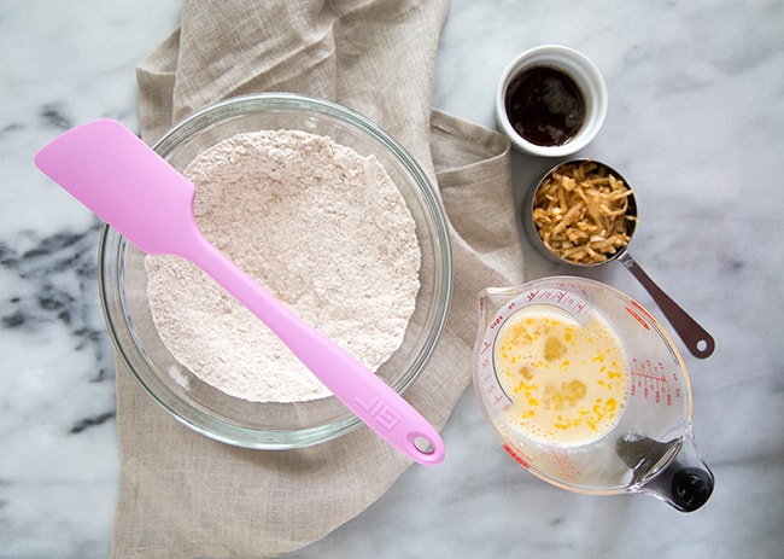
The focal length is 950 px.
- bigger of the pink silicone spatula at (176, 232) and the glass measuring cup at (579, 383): The pink silicone spatula
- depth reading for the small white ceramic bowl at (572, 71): 63cm
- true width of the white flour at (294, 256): 18cm
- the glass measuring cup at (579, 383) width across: 12cm
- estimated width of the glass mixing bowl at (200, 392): 22cm
